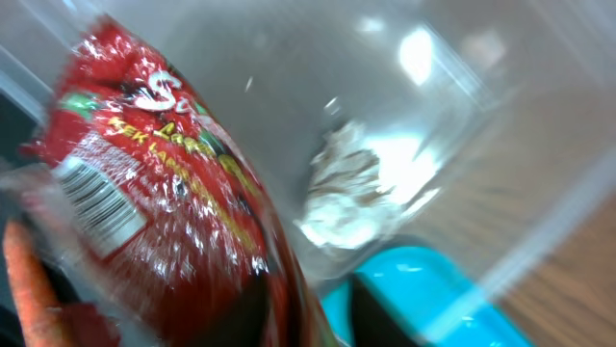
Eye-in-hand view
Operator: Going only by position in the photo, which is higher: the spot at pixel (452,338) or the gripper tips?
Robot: the gripper tips
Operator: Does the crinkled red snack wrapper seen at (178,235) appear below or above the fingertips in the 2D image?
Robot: above
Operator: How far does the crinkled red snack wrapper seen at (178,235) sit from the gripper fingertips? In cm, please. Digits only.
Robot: 4.0
